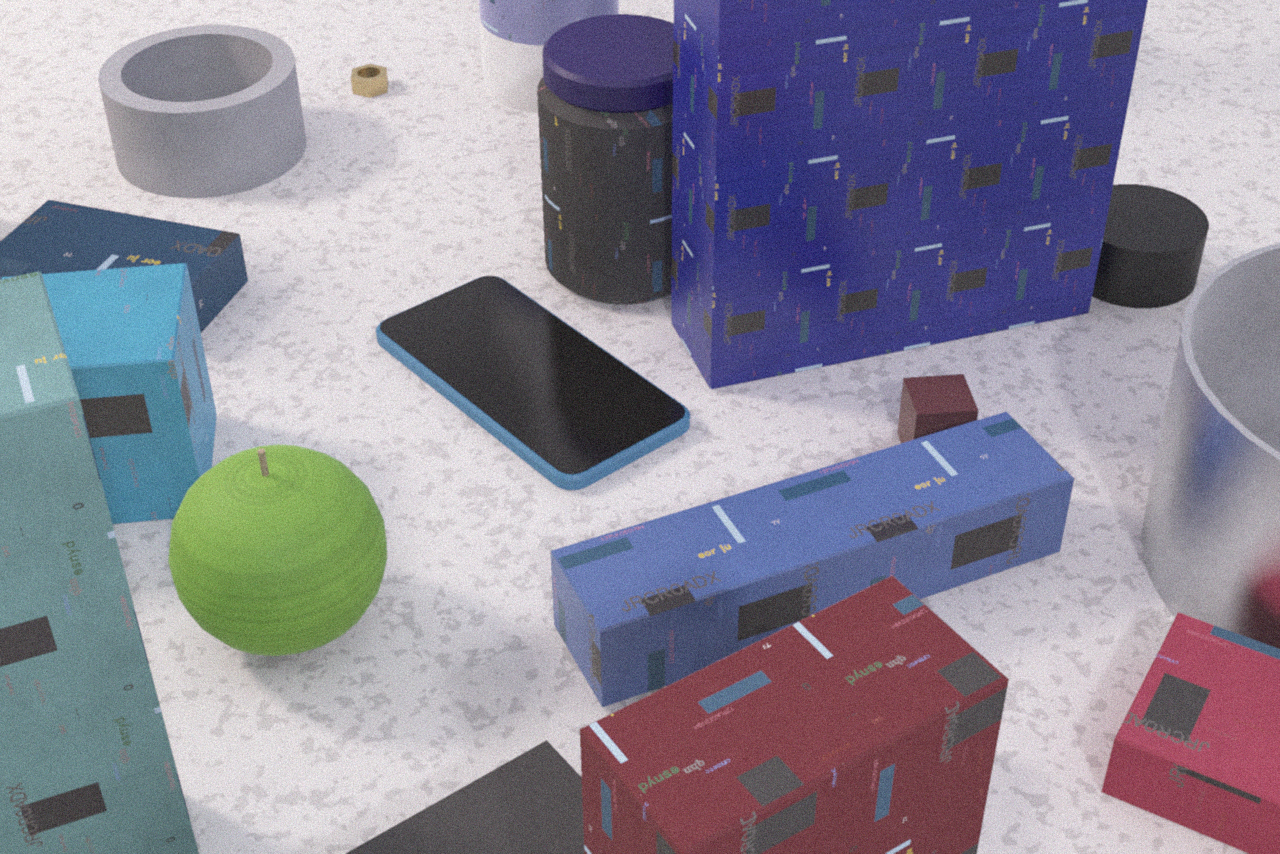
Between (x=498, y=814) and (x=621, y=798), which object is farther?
(x=498, y=814)

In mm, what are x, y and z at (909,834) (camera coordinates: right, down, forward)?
(58, 88, 372)

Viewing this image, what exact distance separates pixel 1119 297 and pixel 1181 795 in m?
0.299

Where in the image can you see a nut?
(369, 80)

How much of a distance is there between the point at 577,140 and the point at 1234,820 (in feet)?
1.247

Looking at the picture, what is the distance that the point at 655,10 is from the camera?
40.72 inches

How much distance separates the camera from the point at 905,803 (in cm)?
36.4

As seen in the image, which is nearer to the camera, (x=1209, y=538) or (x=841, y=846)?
(x=841, y=846)

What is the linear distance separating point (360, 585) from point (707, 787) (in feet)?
0.909

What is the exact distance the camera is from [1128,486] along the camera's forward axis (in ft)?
2.251

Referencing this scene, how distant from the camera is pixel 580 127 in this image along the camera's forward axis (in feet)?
2.396

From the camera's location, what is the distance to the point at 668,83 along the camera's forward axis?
28.47 inches

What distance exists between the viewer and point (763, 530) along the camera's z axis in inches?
24.00

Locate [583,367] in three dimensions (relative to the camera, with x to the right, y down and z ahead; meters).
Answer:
(-0.024, -0.026, 0.737)

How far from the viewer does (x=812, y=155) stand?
2.231 feet

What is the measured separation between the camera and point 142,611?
63.4 cm

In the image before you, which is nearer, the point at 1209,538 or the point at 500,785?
the point at 500,785

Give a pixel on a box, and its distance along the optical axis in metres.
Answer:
(804, 551), 0.601 metres

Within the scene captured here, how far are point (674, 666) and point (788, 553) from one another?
0.184ft
